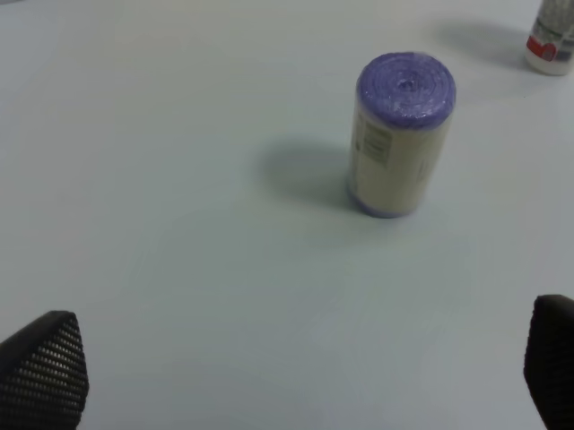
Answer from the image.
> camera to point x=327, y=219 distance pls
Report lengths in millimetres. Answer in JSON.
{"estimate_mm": 431}
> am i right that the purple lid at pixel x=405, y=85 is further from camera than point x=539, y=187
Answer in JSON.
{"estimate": false}
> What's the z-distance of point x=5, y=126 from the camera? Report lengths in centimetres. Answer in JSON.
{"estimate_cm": 49.7}
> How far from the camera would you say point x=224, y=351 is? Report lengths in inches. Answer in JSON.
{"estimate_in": 14.8}
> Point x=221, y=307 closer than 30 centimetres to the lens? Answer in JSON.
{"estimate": false}
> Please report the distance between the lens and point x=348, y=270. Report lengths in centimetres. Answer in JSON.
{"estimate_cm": 40.6}
